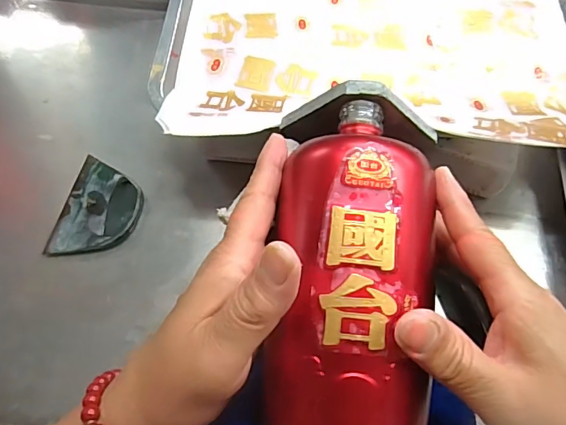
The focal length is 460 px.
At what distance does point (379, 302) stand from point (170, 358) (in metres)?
0.091

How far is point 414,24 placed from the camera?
1.245 feet

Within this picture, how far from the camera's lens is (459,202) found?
0.225 metres

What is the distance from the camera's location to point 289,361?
21.5cm

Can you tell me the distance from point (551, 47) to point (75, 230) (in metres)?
0.405

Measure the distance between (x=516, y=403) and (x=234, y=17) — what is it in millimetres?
345

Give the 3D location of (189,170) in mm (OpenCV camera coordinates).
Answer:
(-75, -35, 383)

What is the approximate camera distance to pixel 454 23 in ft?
1.245

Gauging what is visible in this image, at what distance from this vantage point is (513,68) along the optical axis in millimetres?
355

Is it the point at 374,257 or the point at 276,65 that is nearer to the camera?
the point at 374,257

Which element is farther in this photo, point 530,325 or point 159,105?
point 159,105

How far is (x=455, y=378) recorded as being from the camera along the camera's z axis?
0.188 m

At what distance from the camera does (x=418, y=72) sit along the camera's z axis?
1.165 feet

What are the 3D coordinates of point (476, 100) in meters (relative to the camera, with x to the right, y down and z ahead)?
(0.148, -0.086, 0.343)

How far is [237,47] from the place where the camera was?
1.229 ft

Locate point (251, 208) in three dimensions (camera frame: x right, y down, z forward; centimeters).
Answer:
(-1.5, -0.2, 23.0)

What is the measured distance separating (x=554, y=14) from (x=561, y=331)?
30.8 centimetres

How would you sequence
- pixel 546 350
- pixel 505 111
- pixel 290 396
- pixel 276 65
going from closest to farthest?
pixel 546 350
pixel 290 396
pixel 505 111
pixel 276 65

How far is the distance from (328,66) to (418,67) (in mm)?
71

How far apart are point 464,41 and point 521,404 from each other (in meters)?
0.295

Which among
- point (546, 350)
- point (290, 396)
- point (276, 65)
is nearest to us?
point (546, 350)

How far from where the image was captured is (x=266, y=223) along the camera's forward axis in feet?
0.758

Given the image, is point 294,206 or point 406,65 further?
point 406,65
